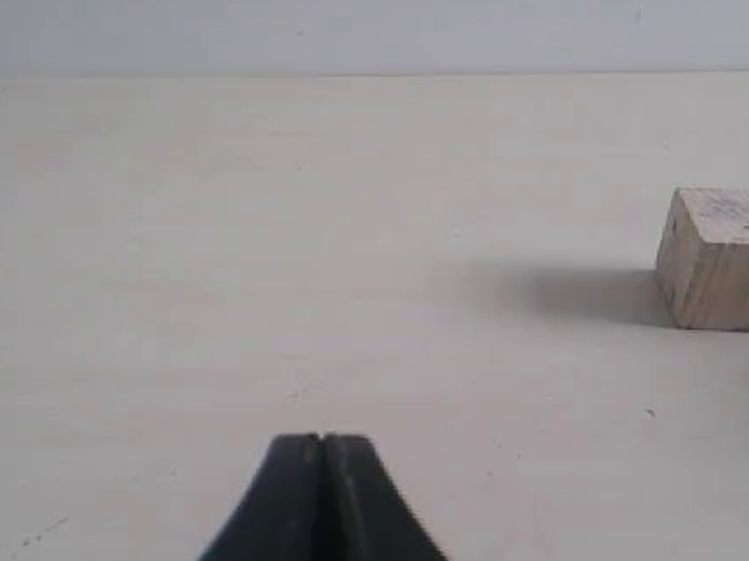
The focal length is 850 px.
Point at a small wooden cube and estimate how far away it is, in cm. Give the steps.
Location: (732, 257)
Edges: (730, 331), (738, 189)
Size in the image = sqrt((738 - 730)^2 + (331 - 189)^2) = 142 px
Physical size ≈ 6.9 cm
Distance from the camera = focal length * physical size / size in the image = 850 * 6.9 / 142 = 41.3 cm
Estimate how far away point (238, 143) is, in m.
0.577
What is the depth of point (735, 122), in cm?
59.2
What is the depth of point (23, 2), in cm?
63.2
